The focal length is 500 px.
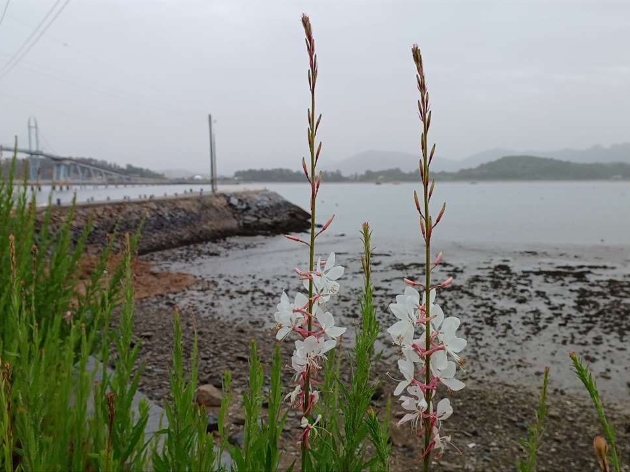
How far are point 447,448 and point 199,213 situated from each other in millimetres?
22630

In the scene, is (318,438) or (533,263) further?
(533,263)

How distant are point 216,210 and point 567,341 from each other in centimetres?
2177

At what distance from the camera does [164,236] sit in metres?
21.5

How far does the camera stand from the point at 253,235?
2708cm

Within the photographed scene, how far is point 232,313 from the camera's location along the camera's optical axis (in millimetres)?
10511

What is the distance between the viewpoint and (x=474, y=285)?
13.9 m

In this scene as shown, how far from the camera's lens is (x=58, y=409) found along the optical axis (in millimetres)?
2077

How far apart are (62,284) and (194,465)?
9.13ft

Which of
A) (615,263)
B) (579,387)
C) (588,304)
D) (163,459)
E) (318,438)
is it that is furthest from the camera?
(615,263)

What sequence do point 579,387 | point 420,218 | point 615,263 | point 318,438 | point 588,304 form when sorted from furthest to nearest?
1. point 615,263
2. point 588,304
3. point 579,387
4. point 318,438
5. point 420,218

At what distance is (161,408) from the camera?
297 cm

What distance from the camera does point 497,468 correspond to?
4.26 meters

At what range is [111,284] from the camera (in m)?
2.89

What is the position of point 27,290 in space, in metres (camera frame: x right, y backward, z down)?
(-1.53, -2.79, 0.29)

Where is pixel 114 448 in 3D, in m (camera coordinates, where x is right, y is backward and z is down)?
(-0.61, -1.58, 0.65)

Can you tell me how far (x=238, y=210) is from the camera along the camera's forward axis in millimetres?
29713

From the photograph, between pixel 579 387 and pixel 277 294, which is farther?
pixel 277 294

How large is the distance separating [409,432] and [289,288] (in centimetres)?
906

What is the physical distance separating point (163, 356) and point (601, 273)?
14.1 m

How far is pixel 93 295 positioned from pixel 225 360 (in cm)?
377

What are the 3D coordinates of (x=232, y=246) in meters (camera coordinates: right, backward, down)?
(-3.62, -22.53, 0.45)
